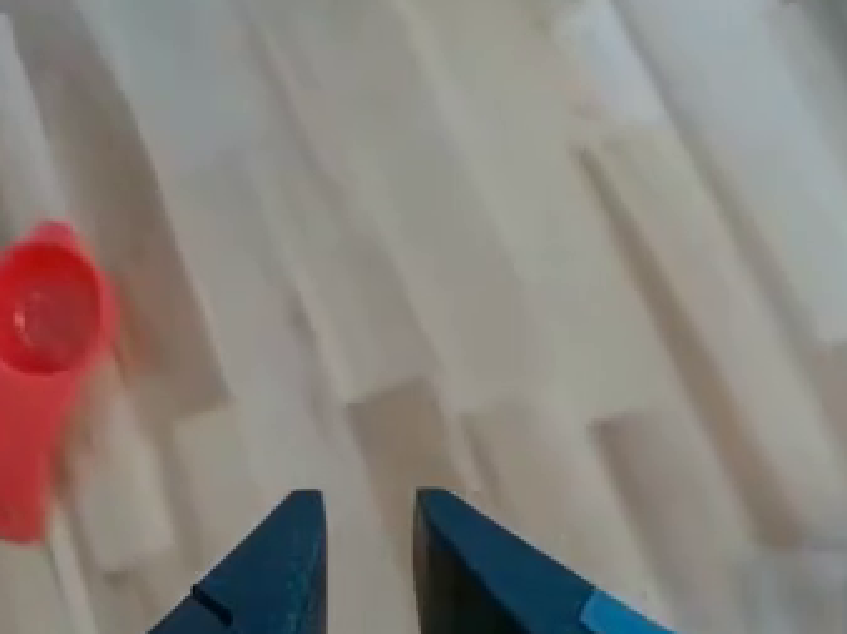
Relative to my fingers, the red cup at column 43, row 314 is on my left.
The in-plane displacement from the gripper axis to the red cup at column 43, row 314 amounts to 12.7 cm to the left and 4.3 cm down.
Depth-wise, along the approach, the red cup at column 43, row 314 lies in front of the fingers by 25.6 cm.
